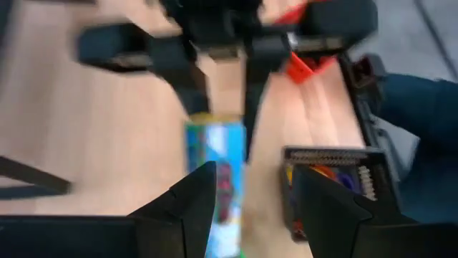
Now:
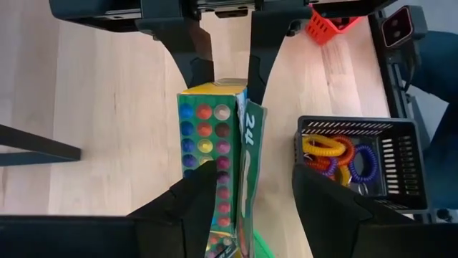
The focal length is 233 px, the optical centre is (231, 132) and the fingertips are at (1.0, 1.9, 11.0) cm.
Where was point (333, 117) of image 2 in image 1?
[313, 147]
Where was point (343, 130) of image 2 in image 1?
[324, 159]
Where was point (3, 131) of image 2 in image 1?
[2, 162]
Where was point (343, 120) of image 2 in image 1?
[322, 148]
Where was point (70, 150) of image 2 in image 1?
[58, 183]
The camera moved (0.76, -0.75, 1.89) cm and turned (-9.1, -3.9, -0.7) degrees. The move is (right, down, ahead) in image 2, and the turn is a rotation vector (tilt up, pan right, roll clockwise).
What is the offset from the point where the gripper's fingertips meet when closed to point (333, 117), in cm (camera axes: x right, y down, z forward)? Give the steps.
In image 1: (313, 147)
Lens distortion: small
With the camera's turn undone = (313, 147) rotated by (9.1, 3.9, 0.7) degrees = (332, 111)
Shift in y = 111 - 117 = -6 px, too small to triangulate
Depth by eye ≈ 27.2 cm
Right of the camera = (x - centre x) * depth / focal length = (333 - 231) * 27.2 / 233 = 11.9 cm
Down from the camera = (y - centre y) * depth / focal length = (117 - 132) * 27.2 / 233 = -1.8 cm
Offset = (right, down, depth) - fingertips = (11.9, -1.8, 27.2) - (1.0, 1.9, 11.0) = (10.9, -3.7, 16.2) cm
Between the fingers? no
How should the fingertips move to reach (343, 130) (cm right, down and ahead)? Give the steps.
In image 1: (324, 159)
Lens distortion: small
With the camera's turn undone = (324, 159) rotated by (9.1, 3.9, 0.7) degrees = (342, 123)
Shift in y = 123 - 130 = -7 px, too small to triangulate
Depth by eye ≈ 30.5 cm
Right of the camera ≈ 14.9 cm
Down from the camera ≈ -0.2 cm
Offset = (right, down, depth) - fingertips = (14.9, -0.2, 30.5) - (1.0, 1.9, 11.0) = (13.9, -2.1, 19.5) cm
Between the fingers? no
